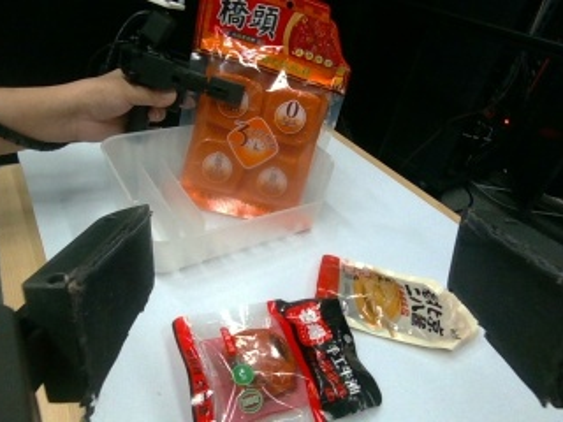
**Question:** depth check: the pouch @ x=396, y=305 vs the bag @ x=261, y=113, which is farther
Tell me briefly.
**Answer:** I think the bag.

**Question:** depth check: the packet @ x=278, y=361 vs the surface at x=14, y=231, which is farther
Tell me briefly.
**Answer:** I think the surface at x=14, y=231.

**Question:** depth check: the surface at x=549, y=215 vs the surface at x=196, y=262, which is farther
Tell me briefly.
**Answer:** I think the surface at x=549, y=215.

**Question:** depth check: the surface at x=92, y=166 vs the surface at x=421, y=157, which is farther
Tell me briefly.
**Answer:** I think the surface at x=421, y=157.

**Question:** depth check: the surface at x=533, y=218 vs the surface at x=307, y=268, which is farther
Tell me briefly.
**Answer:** I think the surface at x=533, y=218.

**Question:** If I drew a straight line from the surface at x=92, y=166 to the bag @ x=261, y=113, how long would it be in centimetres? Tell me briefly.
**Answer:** Best guess: 25.5 cm.

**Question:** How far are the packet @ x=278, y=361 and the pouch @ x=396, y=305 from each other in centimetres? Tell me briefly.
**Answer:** Approximately 14.2 cm.

